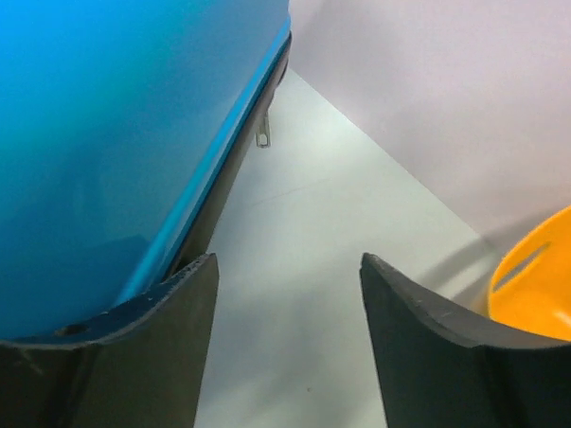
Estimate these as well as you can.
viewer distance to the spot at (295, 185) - 37 centimeters.
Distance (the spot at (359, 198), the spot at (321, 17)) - 23 centimeters.
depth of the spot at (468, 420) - 7 centimeters.
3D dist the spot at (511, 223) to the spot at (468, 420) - 32 centimeters.
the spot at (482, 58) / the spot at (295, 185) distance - 19 centimeters.
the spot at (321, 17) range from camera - 44 centimeters.
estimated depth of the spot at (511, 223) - 33 centimeters.
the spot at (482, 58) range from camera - 30 centimeters.
